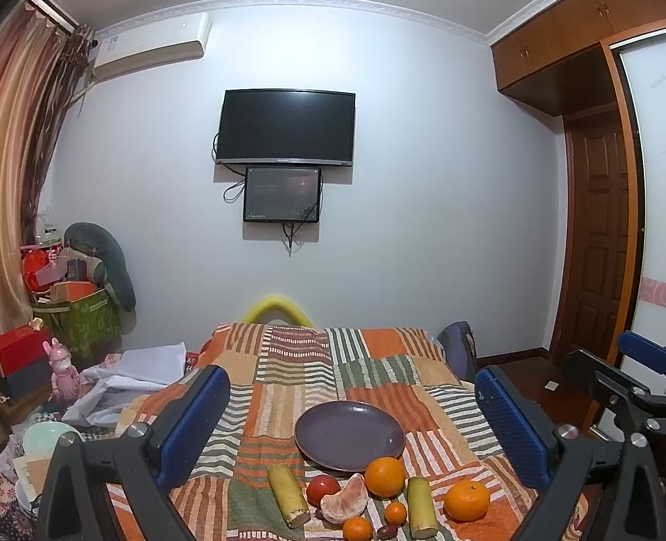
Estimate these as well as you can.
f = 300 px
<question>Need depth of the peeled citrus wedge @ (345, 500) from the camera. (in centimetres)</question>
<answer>29.8 centimetres.</answer>
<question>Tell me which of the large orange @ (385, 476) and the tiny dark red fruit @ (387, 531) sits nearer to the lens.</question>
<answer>The tiny dark red fruit.</answer>
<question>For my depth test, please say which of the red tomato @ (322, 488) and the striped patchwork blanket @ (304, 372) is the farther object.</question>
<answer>The striped patchwork blanket.</answer>
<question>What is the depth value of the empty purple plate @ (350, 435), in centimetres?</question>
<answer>47.1 centimetres.</answer>
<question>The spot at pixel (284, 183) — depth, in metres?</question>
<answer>1.448 metres.</answer>
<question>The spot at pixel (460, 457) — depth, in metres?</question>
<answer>0.402 metres.</answer>
